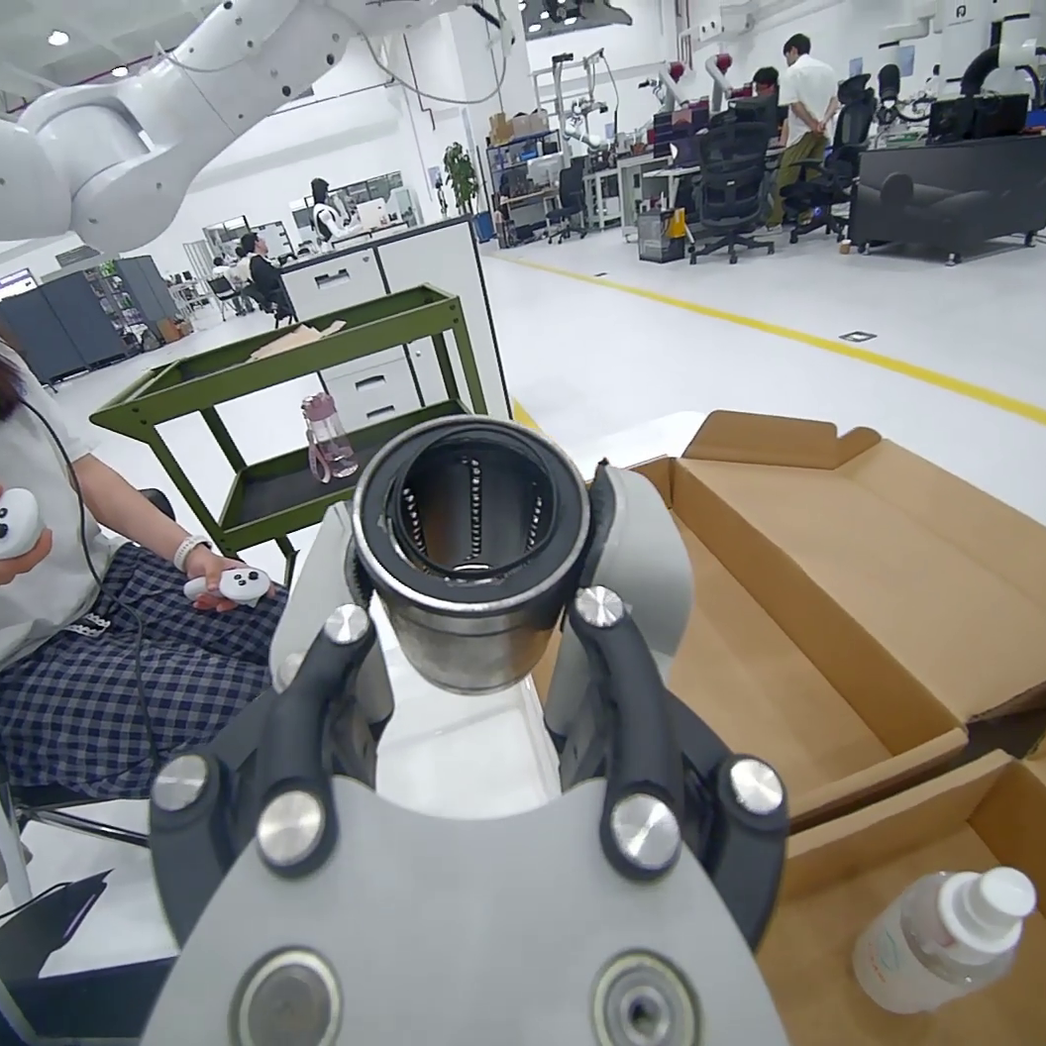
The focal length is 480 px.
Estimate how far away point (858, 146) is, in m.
3.188
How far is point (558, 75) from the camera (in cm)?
497.3
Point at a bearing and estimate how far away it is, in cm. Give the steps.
Location: (466, 595)
Endpoints: (380, 597), (589, 494)
Span in pixels = √((589 - 380)² + (597 - 494)²) = 233 px
Physical span ≈ 5.1 cm
Depth = focal length × physical span / span in pixels = 480 × 5.1 / 233 = 10.5 cm
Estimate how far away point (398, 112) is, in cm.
541.2
